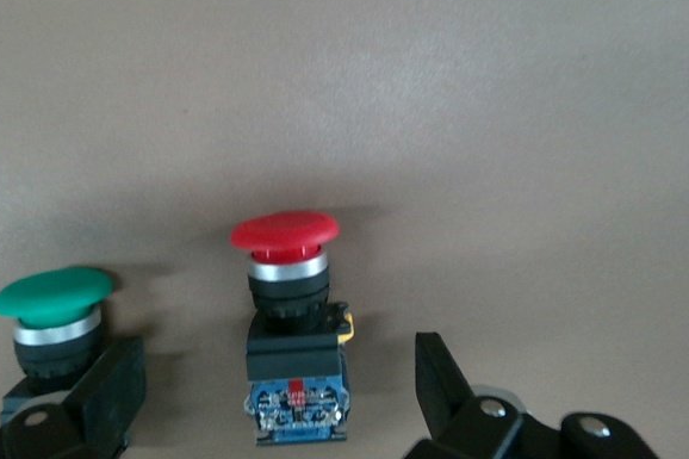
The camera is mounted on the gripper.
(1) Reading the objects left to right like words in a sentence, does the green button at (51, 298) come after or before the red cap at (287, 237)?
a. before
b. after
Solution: a
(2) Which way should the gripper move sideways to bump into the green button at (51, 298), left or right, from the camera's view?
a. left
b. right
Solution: a
